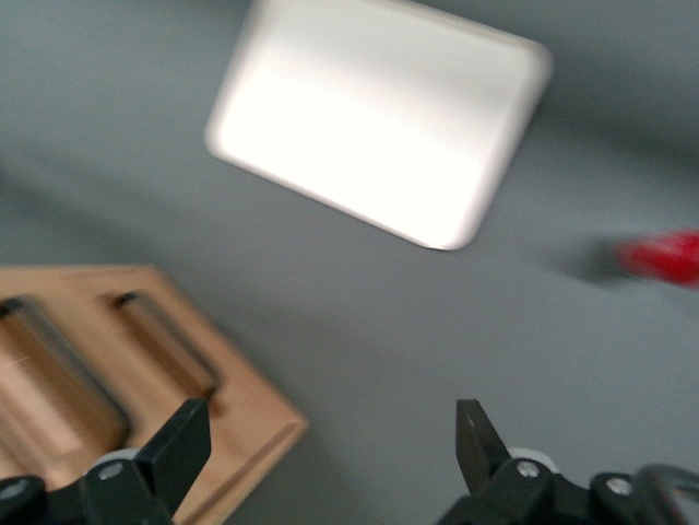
| line length the top drawer @ column 32, row 366 to the spot at pixel column 340, row 440 | 37.2 cm |
| the spot at pixel column 157, row 208/the top drawer @ column 32, row 366 closer to camera | the top drawer @ column 32, row 366 |
| the spot at pixel column 37, row 50 depth estimate | 68.4 cm |
| the spot at pixel column 340, row 440 z distance from camera | 57.9 cm |
| closest to lens, the spot at pixel column 62, row 19 or the spot at pixel column 341, row 510 | the spot at pixel column 341, row 510 |
| Euclidean the spot at pixel column 62, row 19–the spot at pixel column 205, row 116 | 31.2 cm |
| line length the spot at pixel column 37, row 50 to the spot at pixel column 157, row 208 | 34.7 cm |
| camera range to the spot at pixel column 174, row 221 | 63.1 cm |
